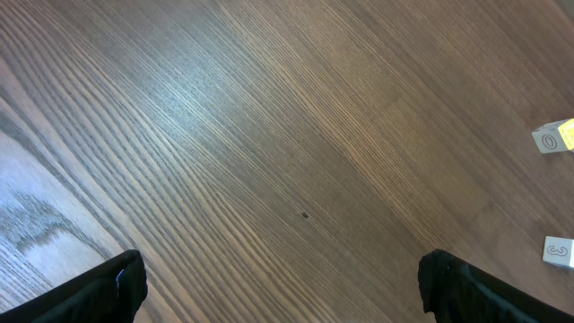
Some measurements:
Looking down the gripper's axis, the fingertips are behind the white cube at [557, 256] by 18 centimeters.
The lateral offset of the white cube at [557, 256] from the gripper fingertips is 31 centimeters to the right.
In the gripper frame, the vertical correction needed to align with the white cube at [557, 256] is 17 centimeters down.
